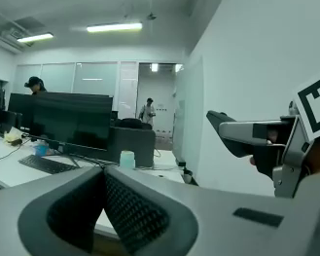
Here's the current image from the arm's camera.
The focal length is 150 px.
For this image, determine the depth of the spot at pixel [202, 14]. Report lengths in feet.
11.5

camera to the spot at pixel [139, 116] distance pls
Report lengths in feet.
13.7

At what distance from the camera does the spot at pixel [38, 12] appear (feet)?
7.6

How far is the keyboard at pixel [46, 164] away from the spot at pixel [139, 116] (feet)?
11.2

What's the spatial distance between the spot at pixel [202, 14] and the spot at pixel [187, 22] (feet)?
2.2

